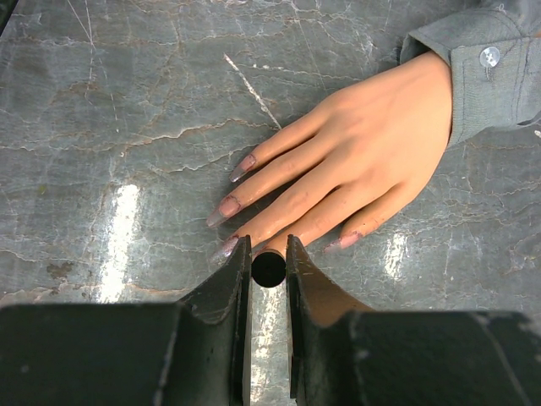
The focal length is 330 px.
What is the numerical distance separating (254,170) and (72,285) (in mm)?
126

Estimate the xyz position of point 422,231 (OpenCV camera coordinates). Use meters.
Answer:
(0.108, 0.020, 0.244)

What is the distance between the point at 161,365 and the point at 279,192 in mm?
183

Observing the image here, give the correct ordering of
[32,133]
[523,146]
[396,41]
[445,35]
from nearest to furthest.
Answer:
[32,133] < [445,35] < [396,41] < [523,146]

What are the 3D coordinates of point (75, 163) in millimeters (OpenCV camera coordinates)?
(-114, -23, 188)

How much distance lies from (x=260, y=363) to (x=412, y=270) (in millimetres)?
126

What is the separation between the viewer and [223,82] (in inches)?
8.12

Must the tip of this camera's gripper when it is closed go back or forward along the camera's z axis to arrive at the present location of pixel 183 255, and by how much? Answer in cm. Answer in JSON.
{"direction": "forward", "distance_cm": 5.4}

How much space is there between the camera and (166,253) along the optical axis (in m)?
0.20

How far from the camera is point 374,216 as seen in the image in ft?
0.69

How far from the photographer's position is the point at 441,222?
9.74 inches

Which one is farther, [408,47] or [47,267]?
[408,47]

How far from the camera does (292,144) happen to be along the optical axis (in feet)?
0.66

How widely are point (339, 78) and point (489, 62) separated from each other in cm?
9.0

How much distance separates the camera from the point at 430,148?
0.21 meters

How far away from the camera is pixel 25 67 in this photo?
181 mm

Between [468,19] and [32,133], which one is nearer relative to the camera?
[32,133]

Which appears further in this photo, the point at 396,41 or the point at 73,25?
the point at 396,41

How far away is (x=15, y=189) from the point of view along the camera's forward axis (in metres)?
0.18

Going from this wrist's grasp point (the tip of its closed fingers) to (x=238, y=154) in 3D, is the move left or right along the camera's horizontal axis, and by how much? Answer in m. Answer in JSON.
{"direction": "left", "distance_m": 0.021}

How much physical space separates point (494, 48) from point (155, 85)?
205mm

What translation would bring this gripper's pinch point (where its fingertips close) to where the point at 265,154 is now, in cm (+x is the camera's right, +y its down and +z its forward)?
(-0.5, -4.9, 5.3)

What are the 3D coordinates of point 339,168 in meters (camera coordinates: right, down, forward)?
(0.038, -0.021, 0.196)

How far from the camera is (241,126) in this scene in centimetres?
21.0

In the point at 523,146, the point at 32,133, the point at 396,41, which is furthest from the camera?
the point at 523,146

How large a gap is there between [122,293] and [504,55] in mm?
270

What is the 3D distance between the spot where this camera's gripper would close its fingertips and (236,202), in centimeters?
5.6
